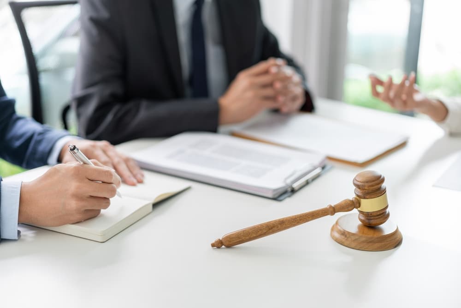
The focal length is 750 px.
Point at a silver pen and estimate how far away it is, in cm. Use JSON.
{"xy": [83, 159], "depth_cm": 97.5}
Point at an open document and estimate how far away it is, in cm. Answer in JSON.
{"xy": [232, 163], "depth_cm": 118.9}
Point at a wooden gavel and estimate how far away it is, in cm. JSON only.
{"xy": [345, 225], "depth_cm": 96.7}
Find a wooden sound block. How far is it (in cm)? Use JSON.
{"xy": [365, 234], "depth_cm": 94.1}
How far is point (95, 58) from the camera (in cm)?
137.2
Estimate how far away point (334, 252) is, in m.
0.935
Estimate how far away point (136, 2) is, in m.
1.408
